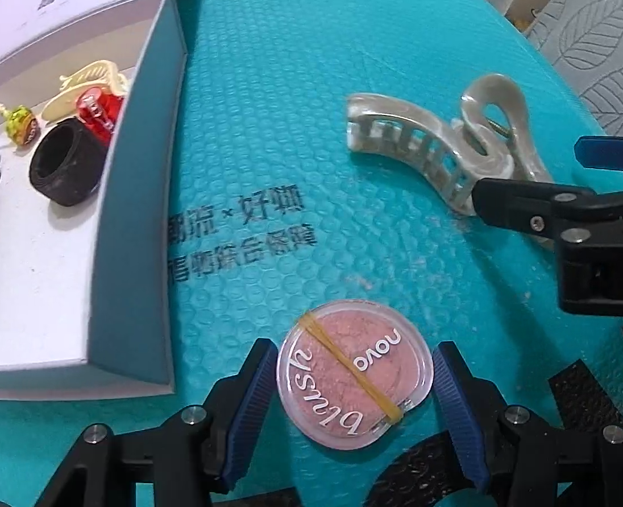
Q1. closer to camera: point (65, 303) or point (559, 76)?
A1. point (65, 303)

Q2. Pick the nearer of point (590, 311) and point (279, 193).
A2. point (590, 311)

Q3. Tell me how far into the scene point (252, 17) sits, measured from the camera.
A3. around 8.8 inches

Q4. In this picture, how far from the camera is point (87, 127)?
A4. around 5.7 inches

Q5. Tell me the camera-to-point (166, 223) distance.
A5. around 6.0 inches

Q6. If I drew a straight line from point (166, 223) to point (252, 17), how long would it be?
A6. around 7.2 inches

